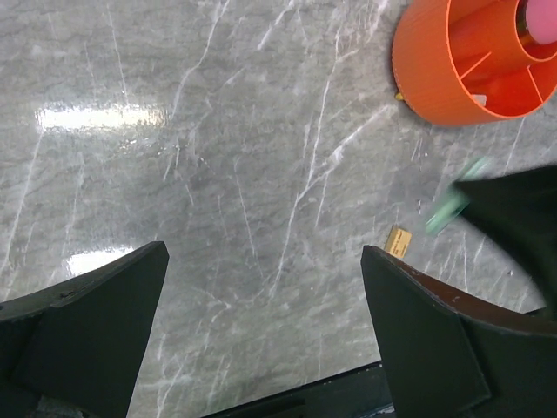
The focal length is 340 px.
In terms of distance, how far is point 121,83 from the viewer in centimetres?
28.2

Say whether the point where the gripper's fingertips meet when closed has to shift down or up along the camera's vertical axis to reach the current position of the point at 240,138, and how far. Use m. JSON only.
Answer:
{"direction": "up", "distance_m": 0.087}

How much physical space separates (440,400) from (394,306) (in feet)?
0.11

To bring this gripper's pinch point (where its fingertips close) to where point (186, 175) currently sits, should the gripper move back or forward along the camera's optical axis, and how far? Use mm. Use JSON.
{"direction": "forward", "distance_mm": 163}

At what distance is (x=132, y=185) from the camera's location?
29.8 centimetres

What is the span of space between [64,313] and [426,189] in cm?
40.9

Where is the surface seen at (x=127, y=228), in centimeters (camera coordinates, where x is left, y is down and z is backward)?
(13.3, 1.5, -30.2)

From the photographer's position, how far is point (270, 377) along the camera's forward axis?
378 millimetres

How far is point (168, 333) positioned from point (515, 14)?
16.13 inches

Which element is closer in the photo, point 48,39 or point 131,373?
point 131,373

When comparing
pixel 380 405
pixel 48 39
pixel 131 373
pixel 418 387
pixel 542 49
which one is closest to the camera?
pixel 418 387

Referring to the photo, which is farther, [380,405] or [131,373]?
[380,405]

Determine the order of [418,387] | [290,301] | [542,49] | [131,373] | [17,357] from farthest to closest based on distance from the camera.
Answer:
[290,301], [542,49], [131,373], [418,387], [17,357]

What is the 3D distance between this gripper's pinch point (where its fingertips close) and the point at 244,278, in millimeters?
208

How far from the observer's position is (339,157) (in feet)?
1.20

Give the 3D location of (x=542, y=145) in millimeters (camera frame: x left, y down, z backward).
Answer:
(-375, -92, -476)

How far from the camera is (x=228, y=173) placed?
1.069 ft

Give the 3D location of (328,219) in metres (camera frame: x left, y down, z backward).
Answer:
(-0.056, 0.008, -0.372)

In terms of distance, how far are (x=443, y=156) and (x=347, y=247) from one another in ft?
0.55

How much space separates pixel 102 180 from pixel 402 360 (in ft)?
0.90

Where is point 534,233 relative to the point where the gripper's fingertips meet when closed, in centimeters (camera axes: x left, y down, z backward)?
(-17.2, -0.3, -6.8)

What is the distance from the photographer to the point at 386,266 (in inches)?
4.58

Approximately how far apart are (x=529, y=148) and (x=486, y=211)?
0.31m

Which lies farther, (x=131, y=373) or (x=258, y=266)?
(x=258, y=266)

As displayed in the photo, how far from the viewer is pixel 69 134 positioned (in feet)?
0.90

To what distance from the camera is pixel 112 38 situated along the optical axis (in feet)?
0.90

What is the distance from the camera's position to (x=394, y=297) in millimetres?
108
